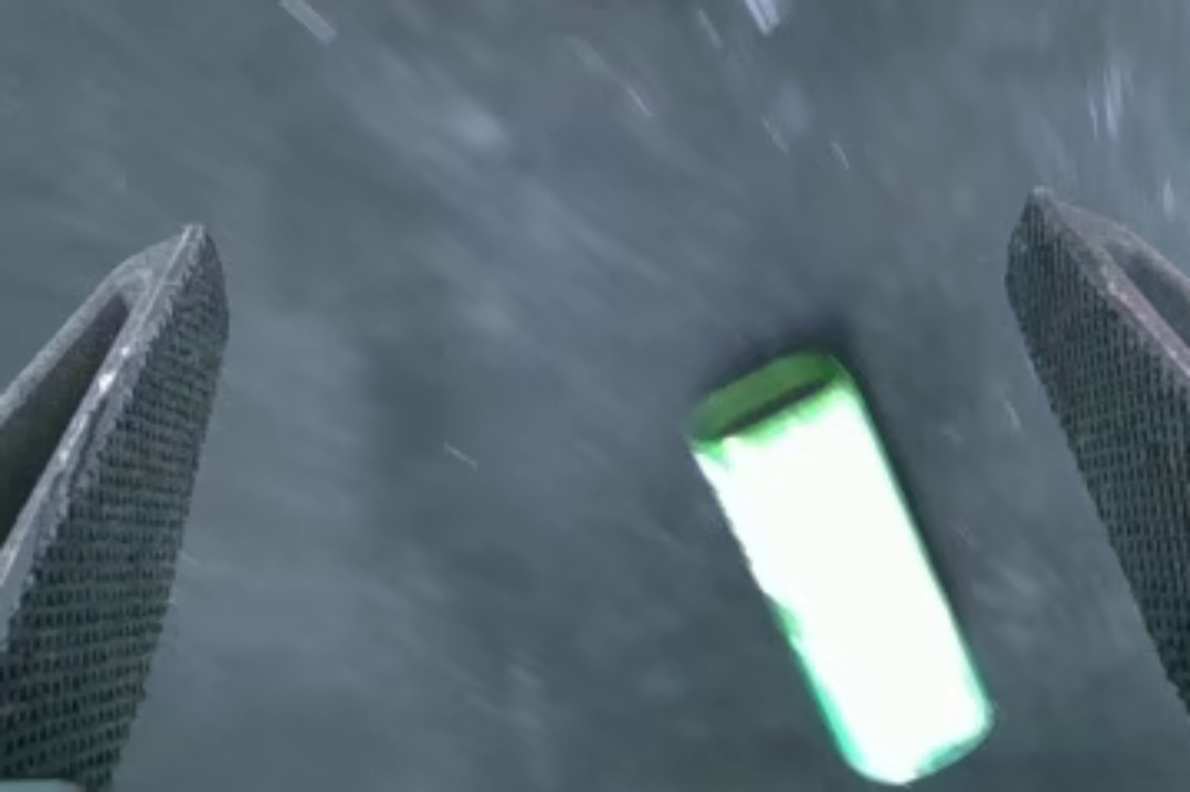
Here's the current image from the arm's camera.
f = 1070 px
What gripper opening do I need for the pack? 31 mm.
